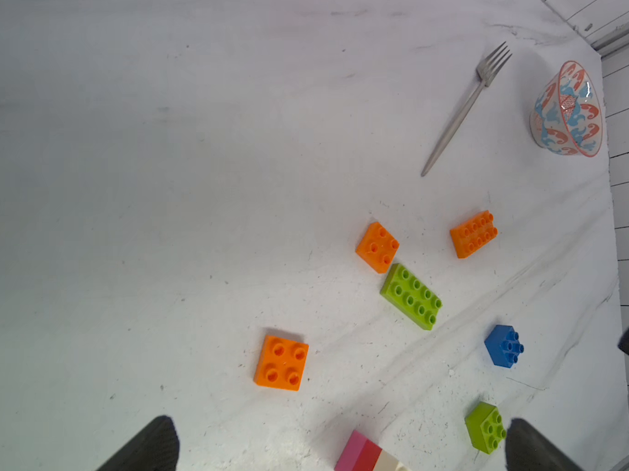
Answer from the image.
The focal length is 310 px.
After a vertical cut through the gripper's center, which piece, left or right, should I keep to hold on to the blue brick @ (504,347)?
right
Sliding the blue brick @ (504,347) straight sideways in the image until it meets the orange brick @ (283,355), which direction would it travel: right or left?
left
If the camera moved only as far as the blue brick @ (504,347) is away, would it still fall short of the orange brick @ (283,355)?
no
